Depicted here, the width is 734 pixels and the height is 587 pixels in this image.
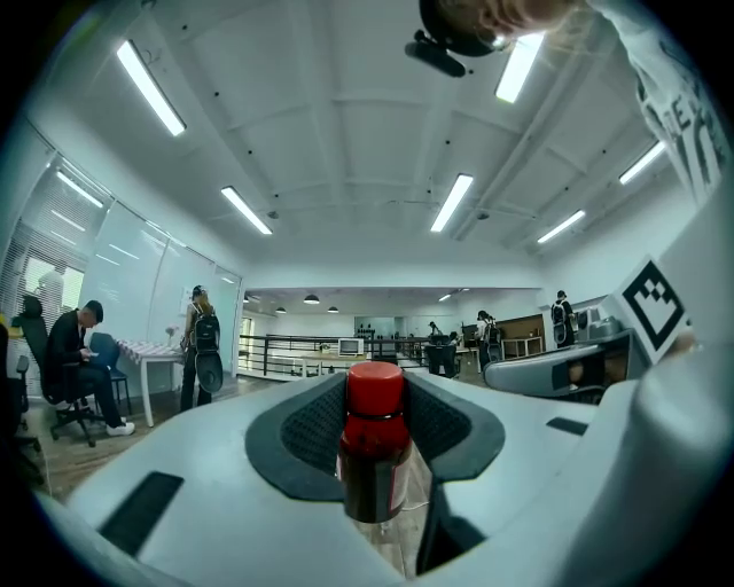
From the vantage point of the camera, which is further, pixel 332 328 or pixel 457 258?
pixel 332 328

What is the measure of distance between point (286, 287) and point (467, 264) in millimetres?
4363

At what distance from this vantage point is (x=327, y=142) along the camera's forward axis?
206.6cm

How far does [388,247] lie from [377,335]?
256.9 centimetres

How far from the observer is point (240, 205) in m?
1.992

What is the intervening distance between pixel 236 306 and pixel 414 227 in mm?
4641

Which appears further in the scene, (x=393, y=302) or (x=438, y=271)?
(x=393, y=302)

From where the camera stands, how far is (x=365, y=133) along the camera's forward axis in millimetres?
2004

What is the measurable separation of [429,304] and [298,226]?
436.8 cm

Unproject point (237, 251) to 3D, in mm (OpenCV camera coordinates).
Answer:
(-3041, -903, 3329)

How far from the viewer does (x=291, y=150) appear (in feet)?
6.953

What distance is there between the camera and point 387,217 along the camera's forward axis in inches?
149.53

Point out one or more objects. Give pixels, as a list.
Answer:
- bottle [373, 453]

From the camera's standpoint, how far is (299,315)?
505.6 centimetres

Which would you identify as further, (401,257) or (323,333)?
(323,333)

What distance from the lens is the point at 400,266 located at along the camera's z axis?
388.2cm

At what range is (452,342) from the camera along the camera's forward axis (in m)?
2.748

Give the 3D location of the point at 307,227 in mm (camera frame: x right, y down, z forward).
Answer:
(-1581, -1592, 4034)
